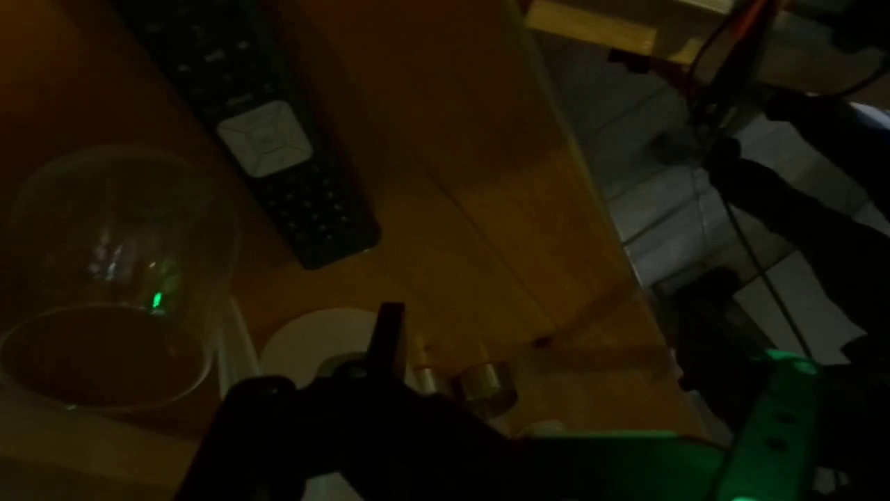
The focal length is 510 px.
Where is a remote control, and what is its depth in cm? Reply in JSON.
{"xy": [205, 37], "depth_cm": 19.9}
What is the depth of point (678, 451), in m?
0.092
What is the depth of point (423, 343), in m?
0.436
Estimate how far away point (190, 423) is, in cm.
42.9
